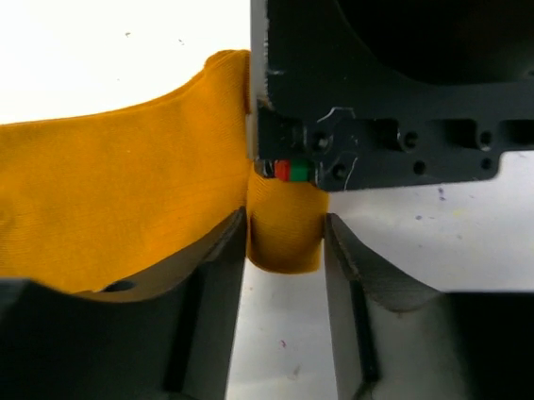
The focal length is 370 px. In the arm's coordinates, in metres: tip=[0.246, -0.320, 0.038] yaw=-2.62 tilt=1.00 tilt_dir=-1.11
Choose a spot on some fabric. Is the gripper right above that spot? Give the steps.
Fabric: pixel (109, 191)
Where the gripper would land: (285, 219)
Gap right in the image ~ -0.080 m
Gap up in the image ~ 0.011 m
Image right, in the arm's axes = (cos(yaw), sin(yaw)) = (cos(-2.62), sin(-2.62)) = (-0.867, -0.498)
Image up, in the arm's axes = (-sin(yaw), cos(yaw)) = (0.498, -0.867)
Move = gap right * image right + gap up * image up = -0.080 * (-0.867, -0.498) + 0.011 * (0.498, -0.867) = (0.075, 0.030) m
Goal = tip + move = (0.246, -0.320) + (0.075, 0.030) = (0.321, -0.290) m
Length of the move = sqrt(0.075**2 + 0.030**2) = 0.081 m
Lined up (within 0.02 m)? 0.081 >= 0.02, so no
